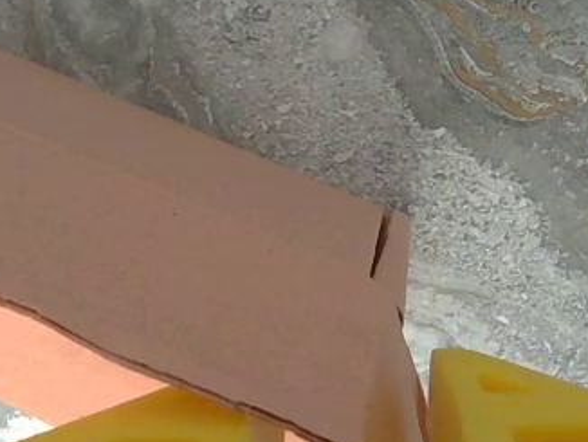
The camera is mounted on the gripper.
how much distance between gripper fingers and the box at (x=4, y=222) About 2.0 in
